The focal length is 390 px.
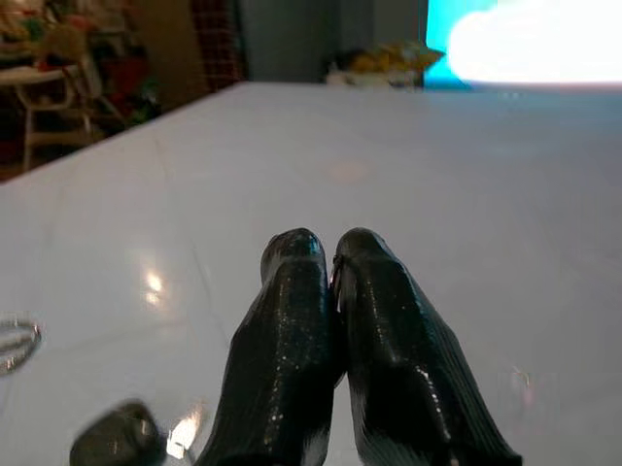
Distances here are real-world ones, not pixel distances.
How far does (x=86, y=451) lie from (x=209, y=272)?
0.430 feet

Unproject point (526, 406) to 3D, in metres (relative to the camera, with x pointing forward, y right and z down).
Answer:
(0.166, 0.091, 0.074)

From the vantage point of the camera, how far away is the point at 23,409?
0.188 m

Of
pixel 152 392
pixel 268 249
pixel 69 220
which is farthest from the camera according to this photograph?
pixel 69 220

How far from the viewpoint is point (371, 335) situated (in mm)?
63

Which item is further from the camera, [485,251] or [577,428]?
[485,251]

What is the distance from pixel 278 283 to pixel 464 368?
0.034 m

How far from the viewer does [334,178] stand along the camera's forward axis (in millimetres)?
395

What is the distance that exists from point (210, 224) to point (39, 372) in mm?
160

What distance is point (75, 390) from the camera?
19.3 centimetres

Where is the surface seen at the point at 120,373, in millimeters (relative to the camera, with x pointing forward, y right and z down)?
(200, -97, 73)

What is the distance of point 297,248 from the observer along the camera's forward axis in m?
0.087

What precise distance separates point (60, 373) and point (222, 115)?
69.5cm

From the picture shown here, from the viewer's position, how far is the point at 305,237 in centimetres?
9.6

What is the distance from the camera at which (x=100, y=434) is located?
16.0cm

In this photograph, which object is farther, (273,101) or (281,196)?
(273,101)

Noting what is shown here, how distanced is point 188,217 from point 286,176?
0.114 m

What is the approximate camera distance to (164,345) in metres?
0.215

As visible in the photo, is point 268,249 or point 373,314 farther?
point 268,249

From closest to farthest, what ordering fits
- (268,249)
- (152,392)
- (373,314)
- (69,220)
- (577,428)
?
1. (373,314)
2. (268,249)
3. (577,428)
4. (152,392)
5. (69,220)

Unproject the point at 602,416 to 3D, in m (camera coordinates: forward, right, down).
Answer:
(0.159, 0.118, 0.075)

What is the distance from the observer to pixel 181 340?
21.7 centimetres
